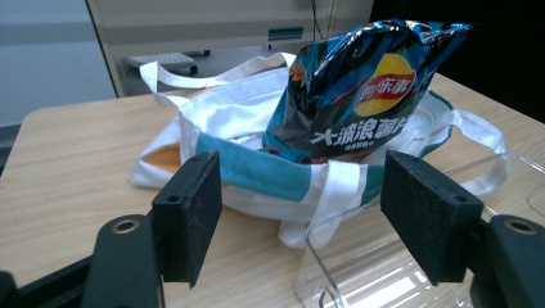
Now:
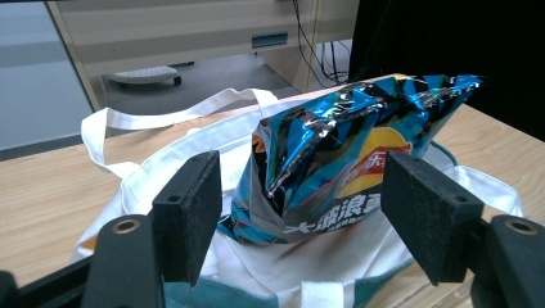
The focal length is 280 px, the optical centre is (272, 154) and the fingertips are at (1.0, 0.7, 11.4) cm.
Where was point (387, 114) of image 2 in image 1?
[398, 43]
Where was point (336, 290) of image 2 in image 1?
[354, 170]
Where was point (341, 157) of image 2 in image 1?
[363, 64]
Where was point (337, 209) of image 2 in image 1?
[354, 128]
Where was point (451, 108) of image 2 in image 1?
[448, 46]
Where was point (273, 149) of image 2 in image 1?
[313, 62]
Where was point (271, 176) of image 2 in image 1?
[308, 88]
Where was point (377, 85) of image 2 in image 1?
[392, 21]
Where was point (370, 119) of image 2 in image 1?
[385, 41]
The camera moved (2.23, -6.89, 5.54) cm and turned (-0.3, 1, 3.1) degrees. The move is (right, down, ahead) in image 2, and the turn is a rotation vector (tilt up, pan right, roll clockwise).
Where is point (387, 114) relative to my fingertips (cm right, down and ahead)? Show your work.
Same point in image 1: (398, 43)
Lens distortion: small
Corrected for the turn = (398, 43) rotated by (0.3, -1, -3.1) degrees = (386, 36)
Parallax in y = 36 − 114 = -78 px
Pixels from centre = 36 − 154 = -118 px
Depth = (focal length × move down − pixels from centre × move ahead) / parallax = (280 × (-6.89) − (-118) × 5.54) / (-78) = (-1929.2 − (-653.72)) / (-78) = -1275.48 / (-78) = 16.4 cm
Right of the camera = (x − centre x) × depth / focal length = (387 − 272) × 16.4 / 280 = 6.7 cm
Down from the camera = (y − centre y) × depth / focal length = (114 − 154) × 16.4 / 280 = -2.3 cm
Offset = (right, down, depth) − fingertips = (6.7, -2.3, 16.4) − (1.0, 0.7, 11.4) = (5.7, -3.0, 5.0) cm
If I closed now, would that point be between the fingertips? no
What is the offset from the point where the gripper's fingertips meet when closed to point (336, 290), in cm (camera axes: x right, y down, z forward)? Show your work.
Same point in image 1: (354, 170)
Lens distortion: small
Corrected for the turn = (354, 170) rotated by (0.3, -1, -3.1) degrees = (349, 164)
Parallax in y = 164 − 290 = -126 px
Pixels from centre = 164 − 154 = 10 px
Depth = (focal length × move down − pixels from centre × move ahead) / parallax = (280 × (-6.89) − 10 × 5.54) / (-126) = (-1929.2 − 55.4) / (-126) = -1984.6 / (-126) = 15.8 cm
Right of the camera = (x − centre x) × depth / focal length = (336 − 272) × 15.8 / 280 = 3.6 cm
Down from the camera = (y − centre y) × depth / focal length = (290 − 154) × 15.8 / 280 = 7.7 cm
Offset = (right, down, depth) − fingertips = (3.6, 7.7, 15.8) − (1.0, 0.7, 11.4) = (2.6, 7.0, 4.4) cm
If I closed now, would that point be between the fingertips? no
